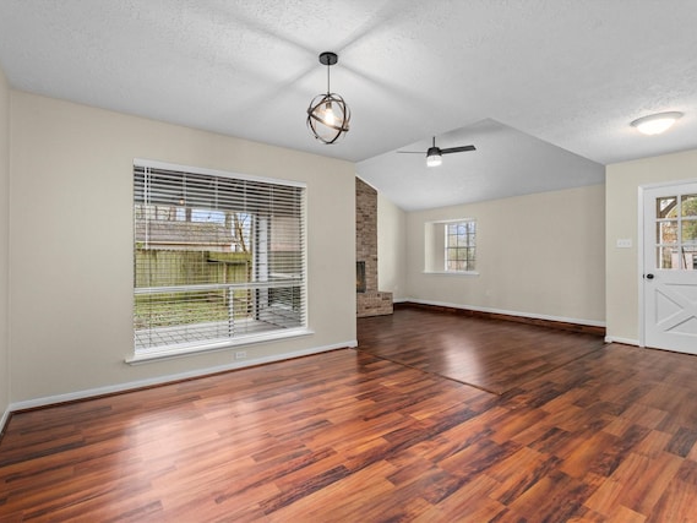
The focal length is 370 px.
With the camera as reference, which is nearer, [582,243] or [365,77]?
[365,77]

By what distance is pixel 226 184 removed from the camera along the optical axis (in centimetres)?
381

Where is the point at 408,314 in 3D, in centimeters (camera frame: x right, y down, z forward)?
(126, 111, 776)

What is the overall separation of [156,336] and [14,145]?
1.88 meters

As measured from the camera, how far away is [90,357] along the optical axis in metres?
3.06

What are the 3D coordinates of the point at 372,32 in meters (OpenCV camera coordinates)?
(0.14, -1.31, 2.10)

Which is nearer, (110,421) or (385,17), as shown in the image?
(385,17)

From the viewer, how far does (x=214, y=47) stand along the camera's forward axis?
2.26m

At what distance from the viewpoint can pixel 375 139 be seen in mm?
3930

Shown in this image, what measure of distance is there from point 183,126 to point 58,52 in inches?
49.6

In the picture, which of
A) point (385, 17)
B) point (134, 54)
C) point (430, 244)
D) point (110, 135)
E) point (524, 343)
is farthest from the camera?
point (430, 244)

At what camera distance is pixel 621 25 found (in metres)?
2.06

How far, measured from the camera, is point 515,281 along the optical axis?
6.82m

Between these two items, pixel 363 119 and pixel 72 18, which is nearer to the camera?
pixel 72 18

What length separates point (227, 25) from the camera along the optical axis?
80.6 inches

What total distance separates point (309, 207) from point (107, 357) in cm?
251

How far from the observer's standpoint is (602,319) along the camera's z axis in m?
5.68

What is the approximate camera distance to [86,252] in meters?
3.04

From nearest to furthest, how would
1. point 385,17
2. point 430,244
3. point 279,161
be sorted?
1. point 385,17
2. point 279,161
3. point 430,244

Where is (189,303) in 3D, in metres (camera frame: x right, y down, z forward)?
(-1.59, 0.41, 3.65)

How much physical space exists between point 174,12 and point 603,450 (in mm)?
3478

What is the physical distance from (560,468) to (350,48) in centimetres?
271

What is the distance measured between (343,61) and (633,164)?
437cm
